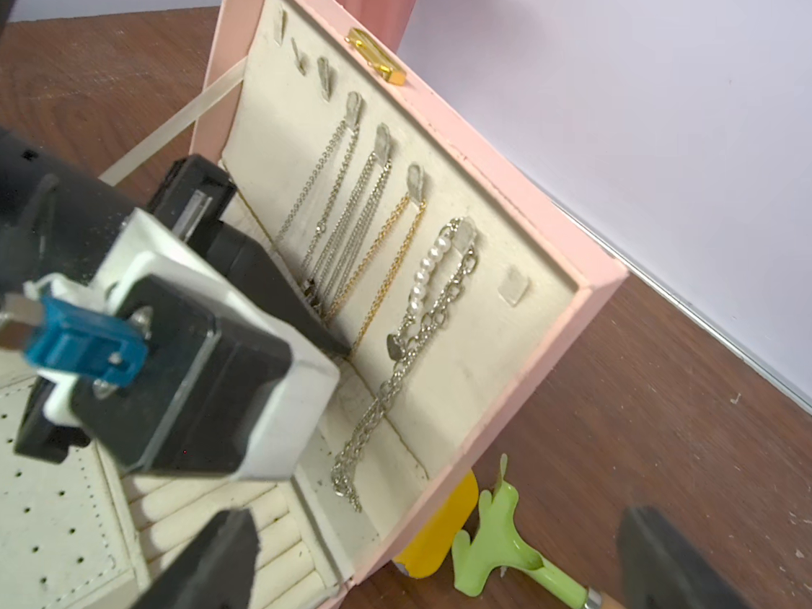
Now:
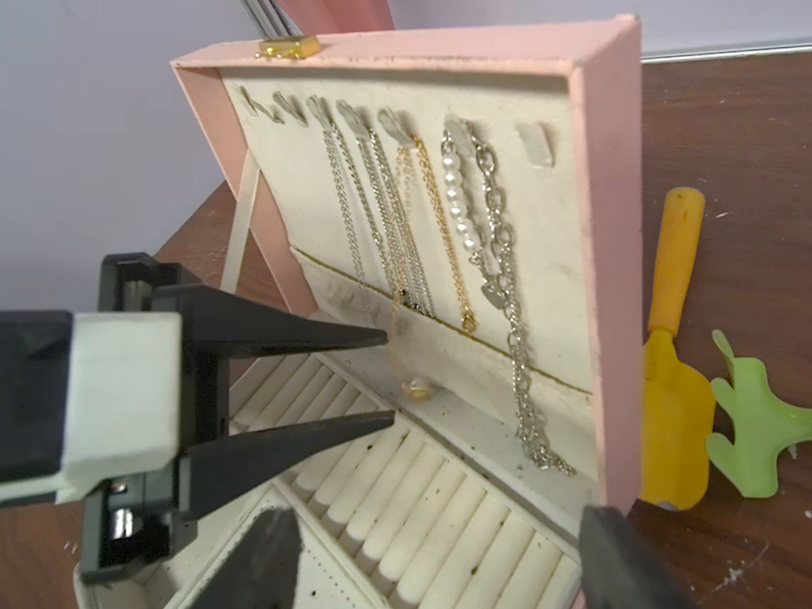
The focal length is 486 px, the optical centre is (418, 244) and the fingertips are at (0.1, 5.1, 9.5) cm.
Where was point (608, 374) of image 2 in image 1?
[453, 470]
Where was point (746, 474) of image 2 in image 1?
[465, 571]
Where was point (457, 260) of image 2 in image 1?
[383, 301]
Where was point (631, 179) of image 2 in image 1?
[557, 357]
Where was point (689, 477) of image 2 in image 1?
[428, 554]
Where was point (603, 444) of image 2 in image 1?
[412, 516]
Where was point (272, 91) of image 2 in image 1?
[320, 50]
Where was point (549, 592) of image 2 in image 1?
[289, 596]
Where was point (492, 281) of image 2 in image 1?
[404, 338]
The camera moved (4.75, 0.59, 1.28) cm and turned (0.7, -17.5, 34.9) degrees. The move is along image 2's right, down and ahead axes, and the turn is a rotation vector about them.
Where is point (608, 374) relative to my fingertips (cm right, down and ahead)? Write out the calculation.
Same point in image 1: (453, 470)
Lens distortion: small, but non-square pixels can throw off triangulation
Depth by eye ≈ 14.3 cm
Right of the camera ≈ 5.6 cm
Down from the camera ≈ 3.6 cm
Offset = (right, down, depth) − fingertips = (5.6, 3.6, 14.3) − (0.1, 5.1, 9.5) = (5.5, -1.5, 4.8) cm
Would the fingertips close on that exact spot? no
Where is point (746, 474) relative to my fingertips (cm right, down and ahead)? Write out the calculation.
Same point in image 1: (465, 571)
Lens distortion: small, but non-square pixels can throw off triangulation
Depth by eye ≈ 24.1 cm
Right of the camera ≈ 16.2 cm
Down from the camera ≈ 10.7 cm
Offset = (right, down, depth) − fingertips = (16.2, 10.7, 24.1) − (0.1, 5.1, 9.5) = (16.1, 5.6, 14.6) cm
Would the fingertips close on that exact spot? no
